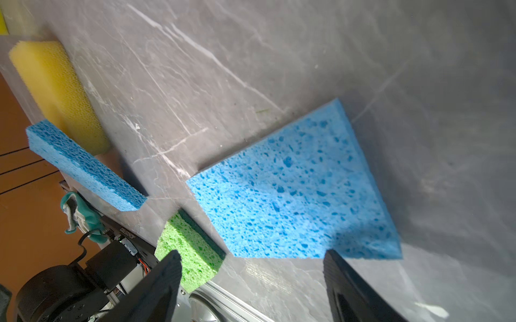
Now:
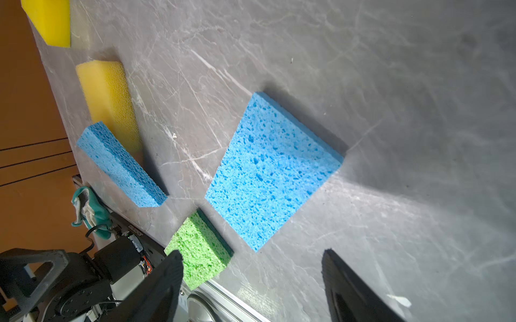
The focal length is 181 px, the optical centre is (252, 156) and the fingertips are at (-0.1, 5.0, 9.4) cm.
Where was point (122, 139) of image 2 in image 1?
[79, 138]
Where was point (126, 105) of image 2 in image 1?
[78, 95]
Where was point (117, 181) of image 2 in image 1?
[88, 186]
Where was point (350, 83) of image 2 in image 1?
[353, 7]
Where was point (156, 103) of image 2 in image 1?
[109, 89]
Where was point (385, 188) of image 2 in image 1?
[413, 169]
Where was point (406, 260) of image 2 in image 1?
[443, 263]
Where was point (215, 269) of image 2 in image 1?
[206, 275]
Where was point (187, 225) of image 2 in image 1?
[169, 230]
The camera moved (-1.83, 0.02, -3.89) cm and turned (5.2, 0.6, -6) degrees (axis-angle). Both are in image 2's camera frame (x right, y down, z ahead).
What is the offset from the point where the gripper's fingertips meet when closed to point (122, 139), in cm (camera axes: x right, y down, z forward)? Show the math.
In image 1: (79, 138)
Lens distortion: small
Without the rotation = (79, 138) rotated by (-5.2, -0.6, 6) degrees = (79, 136)
Disparity in x = 79 - 122 = -43 px
Pixels from centre = 79 - 252 = -173 px
Depth = (focal length × move right - pixels from centre × move ahead) / disparity = (181 × (-1.83) - (-173) × (-3.89)) / (-43) = (-331.23 - 672.97) / (-43) = -1004.2 / (-43) = 23.4 cm
Right of the camera ≈ -16.8 cm
Down from the camera ≈ -1.9 cm
Offset = (right, down, depth) - fingertips = (-16.8, -1.9, 23.4) - (-0.1, 5.0, 9.4) = (-16.7, -6.9, 14.0) cm
Between the fingers? no
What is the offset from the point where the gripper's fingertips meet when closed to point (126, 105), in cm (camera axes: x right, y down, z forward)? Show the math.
In image 1: (78, 95)
Lens distortion: small
Without the rotation = (78, 95) rotated by (-5.2, -0.6, 6) degrees = (86, 95)
Disparity in x = 86 - 126 = -40 px
Pixels from centre = 86 - 252 = -166 px
Depth = (focal length × move right - pixels from centre × move ahead) / disparity = (181 × (-1.83) - (-166) × (-3.89)) / (-40) = (-331.23 - 645.74) / (-40) = -976.97 / (-40) = 24.4 cm
Right of the camera ≈ -16.8 cm
Down from the camera ≈ -6.5 cm
Offset = (right, down, depth) - fingertips = (-16.8, -6.5, 24.4) - (-0.1, 5.0, 9.4) = (-16.7, -11.5, 15.0) cm
Between the fingers? no
